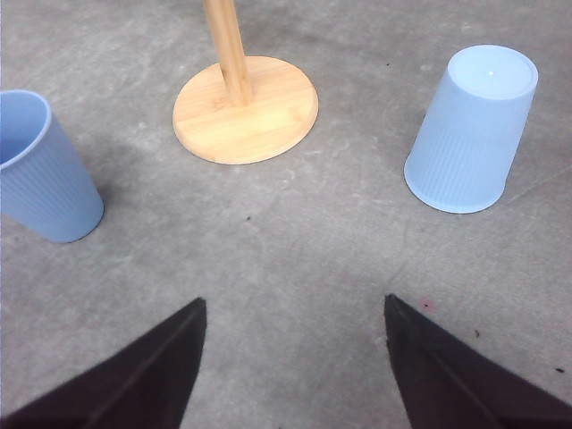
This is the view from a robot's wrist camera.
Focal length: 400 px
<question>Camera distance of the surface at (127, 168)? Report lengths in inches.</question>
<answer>15 inches</answer>
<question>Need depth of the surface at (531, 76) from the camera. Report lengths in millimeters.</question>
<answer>261 millimeters</answer>
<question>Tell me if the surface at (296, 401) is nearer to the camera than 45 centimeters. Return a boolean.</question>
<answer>true</answer>
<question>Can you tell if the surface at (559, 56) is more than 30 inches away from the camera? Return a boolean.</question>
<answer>false</answer>
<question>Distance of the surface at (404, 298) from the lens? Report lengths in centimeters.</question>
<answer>30 centimeters</answer>
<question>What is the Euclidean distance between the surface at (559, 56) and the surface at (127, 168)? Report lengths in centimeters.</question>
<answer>46 centimeters</answer>
